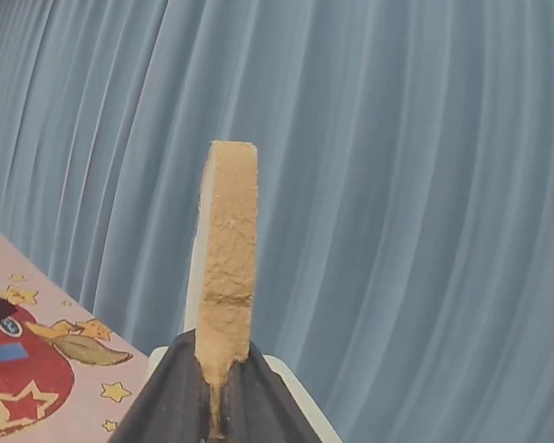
**what is distance of the surface at column 224, row 115 to the camera
Give it in m.**
around 1.05 metres

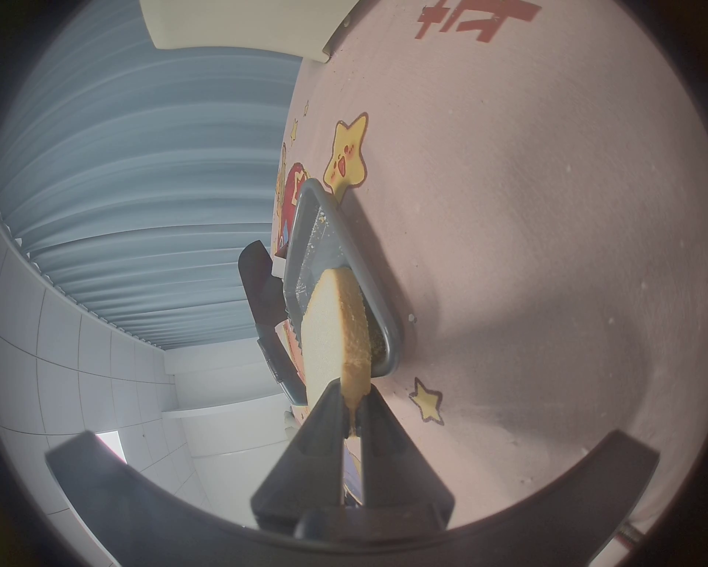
**what is distance of the surface at column 392, row 284 to the camera
Give it in m.**
around 0.08 metres

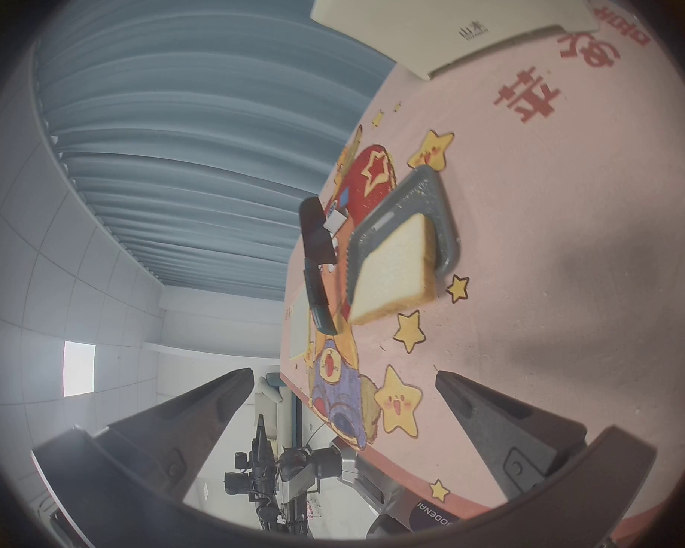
**what is distance of the tray at column 444, row 221 to the camera
Give it in m.**
around 0.14 metres

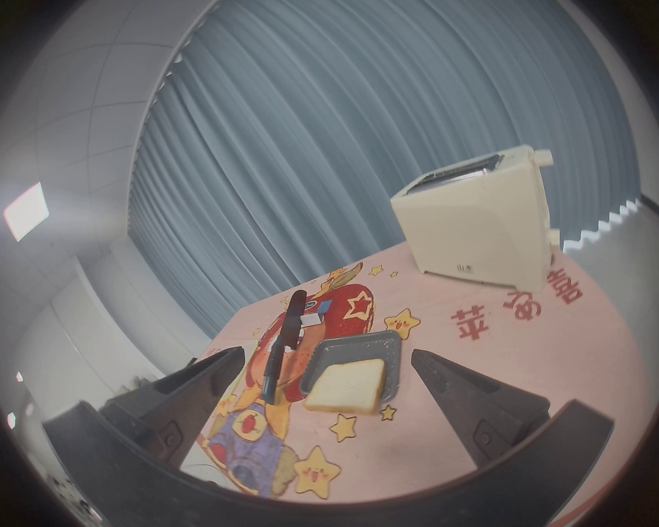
**what is distance of the surface at column 299, row 248 to the camera
Give it in m.**
around 1.23 metres

